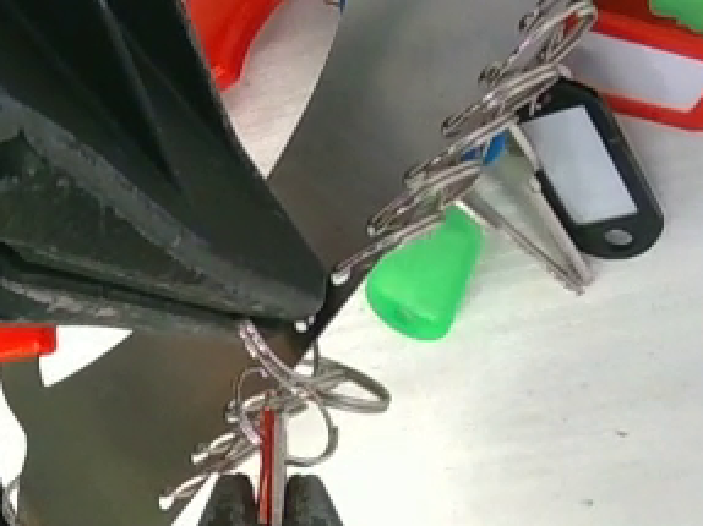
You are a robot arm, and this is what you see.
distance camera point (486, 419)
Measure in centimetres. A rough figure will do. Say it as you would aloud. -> Twenty-four centimetres.
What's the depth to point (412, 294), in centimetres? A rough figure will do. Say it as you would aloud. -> Twenty-one centimetres.
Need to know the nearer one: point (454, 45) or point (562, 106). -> Point (454, 45).
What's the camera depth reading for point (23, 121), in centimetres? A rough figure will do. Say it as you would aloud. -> Eight centimetres.
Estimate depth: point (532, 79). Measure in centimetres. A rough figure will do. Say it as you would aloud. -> Sixteen centimetres.
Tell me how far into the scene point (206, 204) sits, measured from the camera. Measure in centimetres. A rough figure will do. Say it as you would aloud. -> Thirteen centimetres.
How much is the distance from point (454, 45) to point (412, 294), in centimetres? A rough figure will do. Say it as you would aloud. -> Six centimetres.
